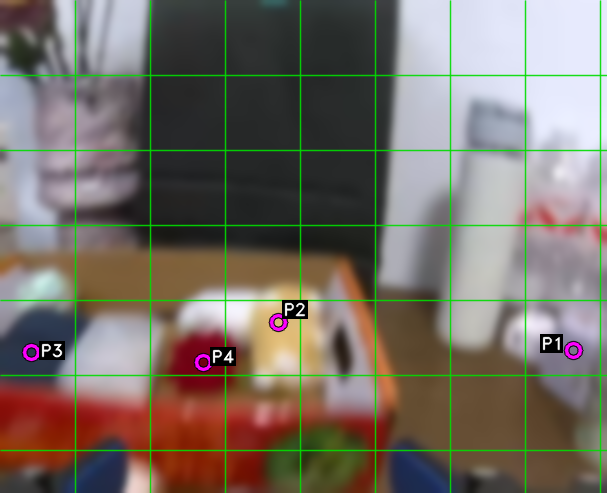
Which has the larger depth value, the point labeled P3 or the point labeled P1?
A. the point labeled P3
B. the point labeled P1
B
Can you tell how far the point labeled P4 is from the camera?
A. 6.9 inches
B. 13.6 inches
B
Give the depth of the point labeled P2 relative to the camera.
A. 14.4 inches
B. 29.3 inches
A
